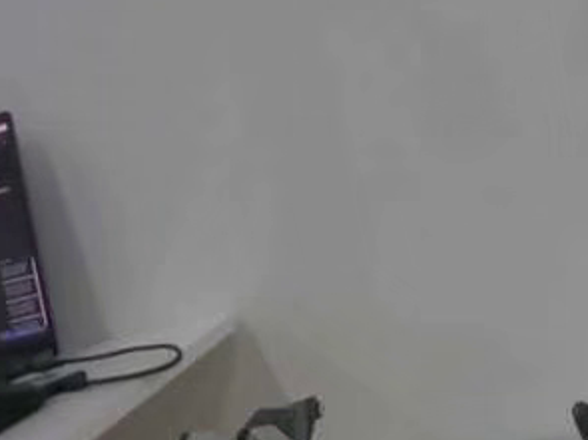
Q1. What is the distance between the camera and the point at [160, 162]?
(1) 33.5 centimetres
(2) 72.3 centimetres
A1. (2)

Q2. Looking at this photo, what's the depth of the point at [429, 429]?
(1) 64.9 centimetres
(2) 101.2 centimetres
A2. (1)

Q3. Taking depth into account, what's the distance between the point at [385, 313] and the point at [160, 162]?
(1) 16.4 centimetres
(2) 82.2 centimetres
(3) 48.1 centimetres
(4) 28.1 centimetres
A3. (4)

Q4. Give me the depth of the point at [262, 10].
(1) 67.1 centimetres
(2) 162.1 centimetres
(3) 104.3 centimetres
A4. (1)

